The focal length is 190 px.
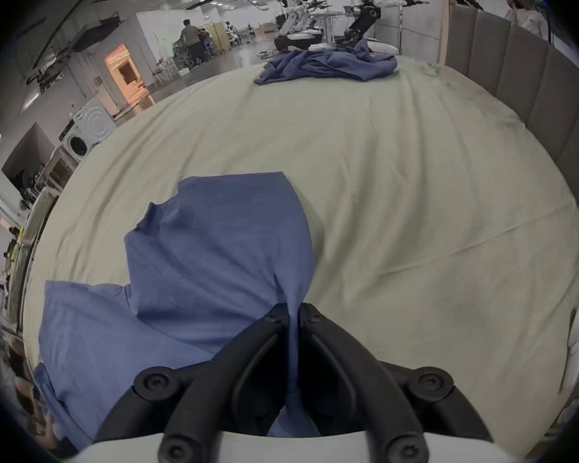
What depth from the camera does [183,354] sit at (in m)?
0.096

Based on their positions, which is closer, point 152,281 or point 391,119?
point 152,281

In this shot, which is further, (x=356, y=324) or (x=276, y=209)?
(x=276, y=209)

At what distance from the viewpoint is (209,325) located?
105 mm

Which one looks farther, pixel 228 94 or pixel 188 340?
pixel 228 94

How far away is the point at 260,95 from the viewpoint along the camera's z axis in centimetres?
32.3

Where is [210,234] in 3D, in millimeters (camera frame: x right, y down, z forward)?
(-60, 2, 137)

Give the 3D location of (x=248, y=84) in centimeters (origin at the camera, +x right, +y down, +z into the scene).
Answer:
(-10.8, -37.8, 38.6)

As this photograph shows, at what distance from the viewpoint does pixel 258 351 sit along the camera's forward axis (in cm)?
6.8

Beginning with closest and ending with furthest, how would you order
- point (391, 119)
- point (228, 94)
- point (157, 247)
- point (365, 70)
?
point (157, 247)
point (391, 119)
point (365, 70)
point (228, 94)

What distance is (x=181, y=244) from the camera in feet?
0.441

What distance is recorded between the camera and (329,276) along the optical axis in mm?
133

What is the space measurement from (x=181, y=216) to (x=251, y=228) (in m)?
0.067

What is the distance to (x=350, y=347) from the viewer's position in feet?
0.217

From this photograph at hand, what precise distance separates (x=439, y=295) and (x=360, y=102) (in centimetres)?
29.8

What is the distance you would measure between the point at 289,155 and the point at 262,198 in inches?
3.40

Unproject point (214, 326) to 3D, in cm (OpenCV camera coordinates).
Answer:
(-4.7, 6.0, 10.5)

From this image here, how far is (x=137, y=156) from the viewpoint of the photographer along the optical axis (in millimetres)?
307

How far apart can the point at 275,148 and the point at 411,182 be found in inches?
6.18

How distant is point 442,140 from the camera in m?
0.186

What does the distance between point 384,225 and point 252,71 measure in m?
0.629

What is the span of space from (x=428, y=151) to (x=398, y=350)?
21.8 centimetres

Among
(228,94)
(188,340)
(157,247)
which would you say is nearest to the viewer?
(188,340)
